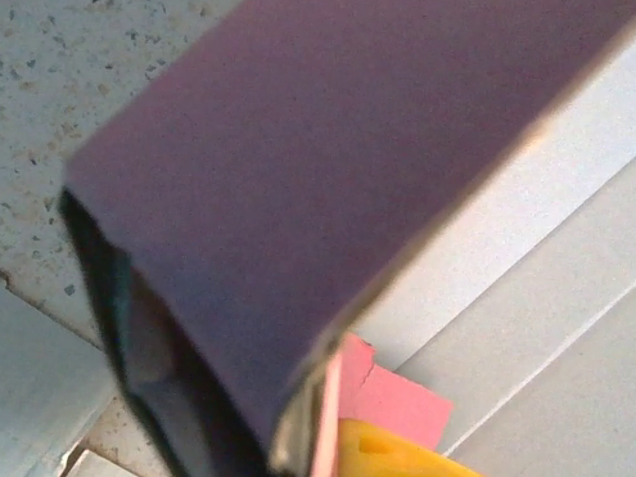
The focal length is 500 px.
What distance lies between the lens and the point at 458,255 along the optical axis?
15.1cm

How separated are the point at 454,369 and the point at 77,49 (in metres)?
0.144

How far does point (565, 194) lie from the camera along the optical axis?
15.4cm

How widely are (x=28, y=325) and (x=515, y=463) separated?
150 millimetres

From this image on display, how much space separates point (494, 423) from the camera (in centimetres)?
15.0

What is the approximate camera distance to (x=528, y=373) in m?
0.152

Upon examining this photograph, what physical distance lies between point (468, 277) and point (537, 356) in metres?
0.034

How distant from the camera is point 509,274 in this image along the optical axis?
0.152 m

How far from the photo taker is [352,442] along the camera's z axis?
0.079m

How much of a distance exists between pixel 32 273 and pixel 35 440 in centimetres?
4.6

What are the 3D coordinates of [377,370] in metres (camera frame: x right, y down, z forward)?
(0.017, 0.037, 0.138)

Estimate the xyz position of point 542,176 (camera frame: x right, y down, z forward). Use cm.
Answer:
(6.9, -1.9, 15.4)

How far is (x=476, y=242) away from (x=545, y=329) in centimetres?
3.5

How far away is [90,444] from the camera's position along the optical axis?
14.3cm

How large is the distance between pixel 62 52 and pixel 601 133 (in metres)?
0.163

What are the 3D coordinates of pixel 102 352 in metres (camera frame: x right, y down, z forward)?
(-0.062, 0.033, 0.142)

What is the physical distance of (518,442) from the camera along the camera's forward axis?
151mm

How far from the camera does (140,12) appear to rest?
147mm
